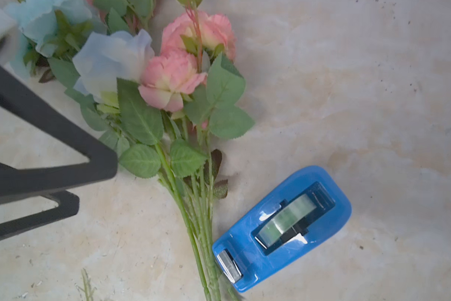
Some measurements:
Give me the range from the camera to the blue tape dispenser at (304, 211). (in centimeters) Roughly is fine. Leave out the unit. 19
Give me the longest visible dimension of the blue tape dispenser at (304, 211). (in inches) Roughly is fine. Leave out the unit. 4
